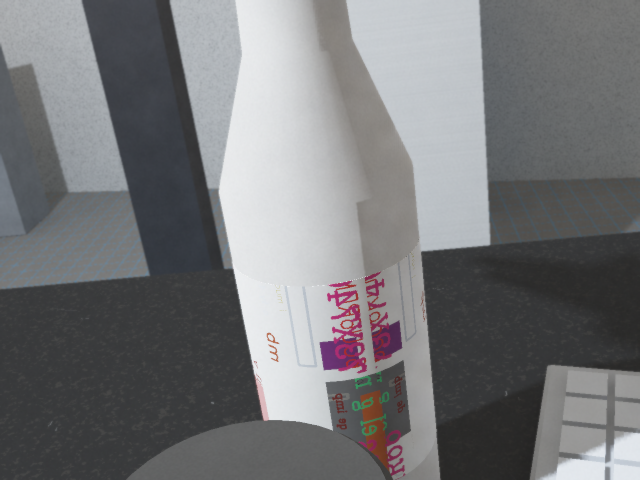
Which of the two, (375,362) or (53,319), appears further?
(53,319)

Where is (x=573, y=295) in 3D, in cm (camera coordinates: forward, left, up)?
(41.5, -14.1, -3.1)

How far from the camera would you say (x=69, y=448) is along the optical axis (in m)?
0.347

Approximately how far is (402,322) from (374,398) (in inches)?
0.99

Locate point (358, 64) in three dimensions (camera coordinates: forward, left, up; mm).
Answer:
(209, -11, 49)

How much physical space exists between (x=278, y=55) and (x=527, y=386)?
215 millimetres

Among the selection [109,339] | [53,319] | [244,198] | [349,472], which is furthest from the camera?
[53,319]

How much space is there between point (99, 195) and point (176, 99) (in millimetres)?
1784

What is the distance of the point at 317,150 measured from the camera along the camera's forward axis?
0.201 meters

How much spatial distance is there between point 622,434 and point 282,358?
14.2 cm

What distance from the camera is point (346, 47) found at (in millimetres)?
206

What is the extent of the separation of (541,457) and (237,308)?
0.223m

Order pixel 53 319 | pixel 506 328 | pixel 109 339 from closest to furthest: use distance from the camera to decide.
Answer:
pixel 506 328
pixel 109 339
pixel 53 319

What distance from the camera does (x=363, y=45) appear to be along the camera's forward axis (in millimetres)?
1350

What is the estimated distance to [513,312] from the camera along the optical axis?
1.333 feet

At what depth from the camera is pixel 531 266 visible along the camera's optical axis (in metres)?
0.453

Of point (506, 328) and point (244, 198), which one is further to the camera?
point (506, 328)

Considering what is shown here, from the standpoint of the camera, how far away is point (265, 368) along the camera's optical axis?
0.770 ft

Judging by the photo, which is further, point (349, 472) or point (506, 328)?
point (506, 328)

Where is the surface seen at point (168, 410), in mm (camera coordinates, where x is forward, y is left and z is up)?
(365, 74, -84)

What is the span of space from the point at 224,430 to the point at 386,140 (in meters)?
0.091

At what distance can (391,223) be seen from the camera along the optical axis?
0.696 ft

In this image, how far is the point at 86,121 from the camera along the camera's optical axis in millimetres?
2978
